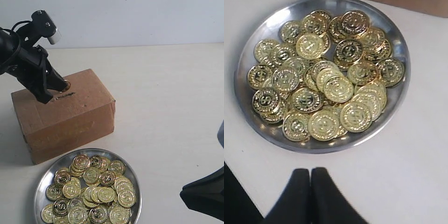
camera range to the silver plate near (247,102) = 33.9 centimetres
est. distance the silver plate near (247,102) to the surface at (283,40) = 9.3 centimetres
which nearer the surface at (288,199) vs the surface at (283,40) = the surface at (288,199)
